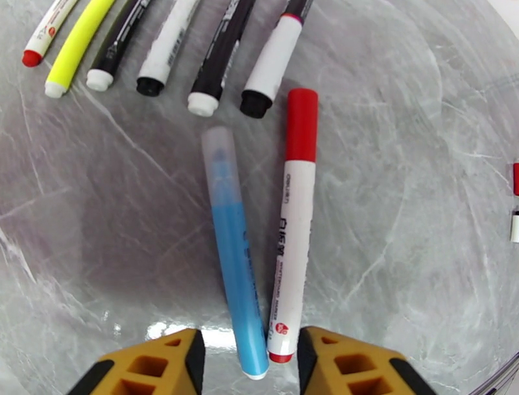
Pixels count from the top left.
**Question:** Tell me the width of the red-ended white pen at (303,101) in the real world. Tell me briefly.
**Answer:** About 1.5 centimeters.

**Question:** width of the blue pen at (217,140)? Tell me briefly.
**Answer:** The blue pen at (217,140): about 1.4 centimeters.

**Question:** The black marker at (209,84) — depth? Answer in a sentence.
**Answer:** It's 11.9 centimeters away.

